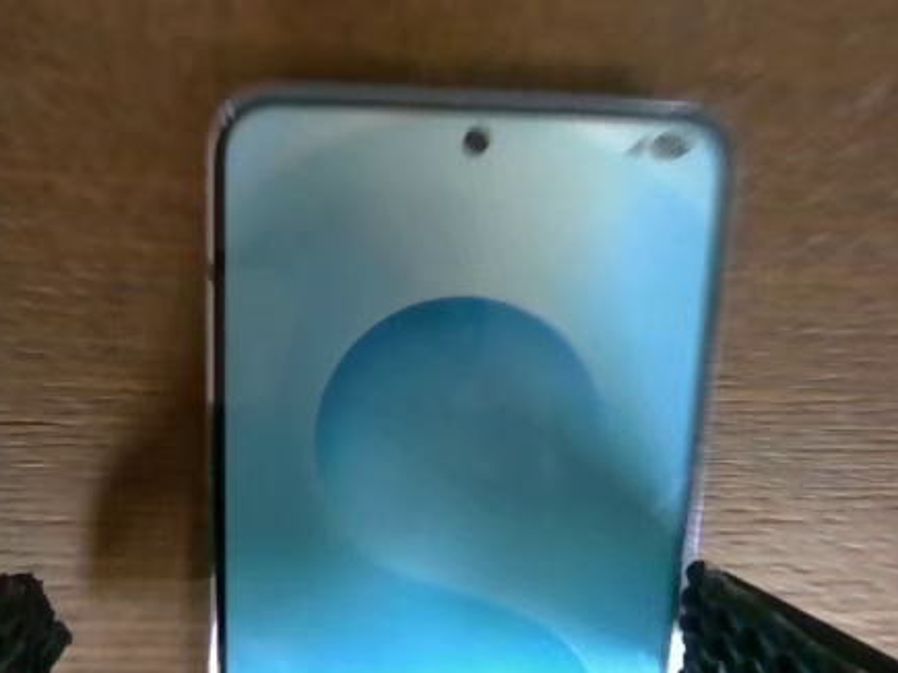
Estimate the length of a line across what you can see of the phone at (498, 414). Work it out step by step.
Physical span: about 7.2 cm
Edges: (213, 414), (700, 414)
Span in pixels = 700 - 213 = 487 px
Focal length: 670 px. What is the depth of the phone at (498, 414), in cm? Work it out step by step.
Distance = focal length * physical span / span in pixels = 670 * 7.2 / 487 = 9.9 cm
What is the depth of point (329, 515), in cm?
9.8
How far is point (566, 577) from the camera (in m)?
0.101
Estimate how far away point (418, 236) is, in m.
0.093
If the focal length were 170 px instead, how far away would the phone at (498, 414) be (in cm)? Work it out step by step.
Distance = focal length * physical span / span in pixels = 170 * 7.2 / 487 = 2.5 cm
